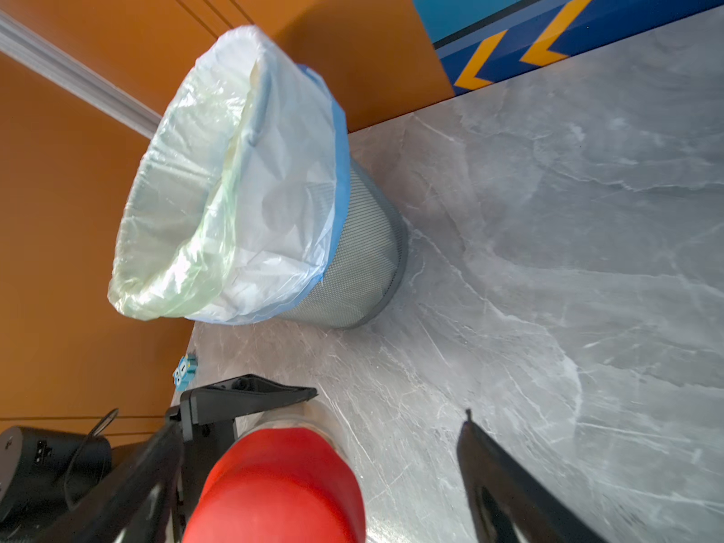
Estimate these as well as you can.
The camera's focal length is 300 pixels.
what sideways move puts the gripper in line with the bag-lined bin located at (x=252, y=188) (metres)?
I'd say 0.048 metres to the left.
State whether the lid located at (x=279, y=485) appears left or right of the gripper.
I'm going with left.
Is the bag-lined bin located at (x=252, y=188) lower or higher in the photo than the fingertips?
The bag-lined bin located at (x=252, y=188) is higher in the photo.
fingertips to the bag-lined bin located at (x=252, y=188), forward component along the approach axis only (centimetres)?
The bag-lined bin located at (x=252, y=188): 14.7 centimetres.
